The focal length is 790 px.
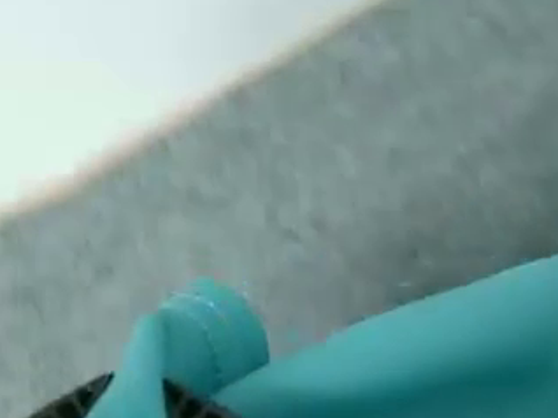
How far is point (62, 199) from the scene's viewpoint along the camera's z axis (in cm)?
36.1

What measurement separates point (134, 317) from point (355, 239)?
9.3cm

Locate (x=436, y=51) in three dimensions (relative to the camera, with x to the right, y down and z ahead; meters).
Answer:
(0.062, -0.062, 0.332)

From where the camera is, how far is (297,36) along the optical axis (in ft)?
1.189

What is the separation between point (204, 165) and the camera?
0.343 m

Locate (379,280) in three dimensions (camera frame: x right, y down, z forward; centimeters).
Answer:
(3.6, 2.6, 29.0)

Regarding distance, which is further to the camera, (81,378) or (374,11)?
(374,11)

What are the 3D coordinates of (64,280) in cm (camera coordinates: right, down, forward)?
(-9.3, 3.1, 33.7)

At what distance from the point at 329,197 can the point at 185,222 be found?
62 millimetres

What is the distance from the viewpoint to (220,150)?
0.345 m

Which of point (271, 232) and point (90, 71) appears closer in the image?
point (271, 232)

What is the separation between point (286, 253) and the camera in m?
0.308

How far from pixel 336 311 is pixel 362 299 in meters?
0.010

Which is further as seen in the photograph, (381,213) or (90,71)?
(90,71)

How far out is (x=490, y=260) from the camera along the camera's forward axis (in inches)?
11.02

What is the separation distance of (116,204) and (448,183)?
142 millimetres

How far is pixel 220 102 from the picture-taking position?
35.8 cm

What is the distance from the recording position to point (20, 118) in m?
0.363

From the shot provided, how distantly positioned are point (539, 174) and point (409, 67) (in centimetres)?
7.3

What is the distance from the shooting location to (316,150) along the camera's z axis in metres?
0.327

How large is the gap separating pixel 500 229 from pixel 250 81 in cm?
13.2
